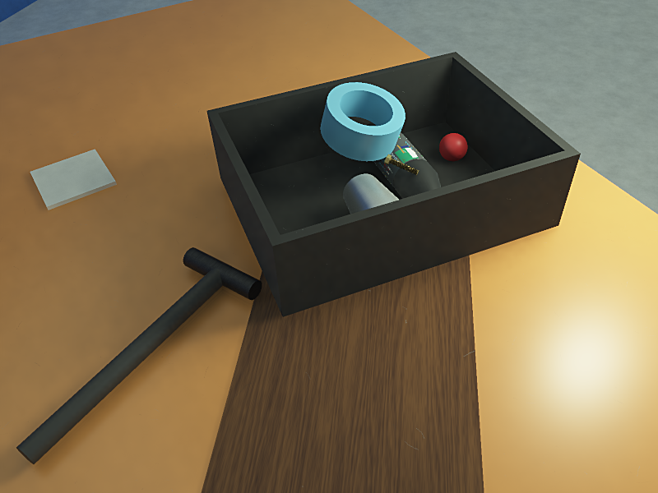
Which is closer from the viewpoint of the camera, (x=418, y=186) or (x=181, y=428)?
(x=181, y=428)

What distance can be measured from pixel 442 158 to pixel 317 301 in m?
0.35

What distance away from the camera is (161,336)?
696 millimetres

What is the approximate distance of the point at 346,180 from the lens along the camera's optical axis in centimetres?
91.5

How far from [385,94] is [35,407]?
0.60 metres

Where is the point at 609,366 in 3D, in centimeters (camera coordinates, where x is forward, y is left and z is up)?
(66.7, -30.8, -13.3)

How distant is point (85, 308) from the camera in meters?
0.76

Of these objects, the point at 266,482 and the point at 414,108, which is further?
the point at 414,108

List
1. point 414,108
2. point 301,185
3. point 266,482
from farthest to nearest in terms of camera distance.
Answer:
point 414,108
point 301,185
point 266,482

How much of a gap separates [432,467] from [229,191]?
18.72 inches

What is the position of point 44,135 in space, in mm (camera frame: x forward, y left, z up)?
(1044, 490, 191)

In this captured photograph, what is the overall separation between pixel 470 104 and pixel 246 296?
1.518 feet

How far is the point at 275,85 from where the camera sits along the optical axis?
3.735 ft

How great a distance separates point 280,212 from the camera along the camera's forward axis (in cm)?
86.8

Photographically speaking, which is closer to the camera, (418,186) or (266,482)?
(266,482)

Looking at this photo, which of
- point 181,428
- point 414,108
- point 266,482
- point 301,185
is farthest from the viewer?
point 414,108

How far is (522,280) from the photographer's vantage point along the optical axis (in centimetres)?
76.2

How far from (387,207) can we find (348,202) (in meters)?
0.13

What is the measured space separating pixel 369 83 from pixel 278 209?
0.24m

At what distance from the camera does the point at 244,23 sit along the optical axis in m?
1.34

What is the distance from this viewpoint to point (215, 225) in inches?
33.86

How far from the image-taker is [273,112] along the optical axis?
2.887 feet

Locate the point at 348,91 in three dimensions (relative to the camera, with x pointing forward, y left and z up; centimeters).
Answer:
(85.0, -2.7, 21.8)
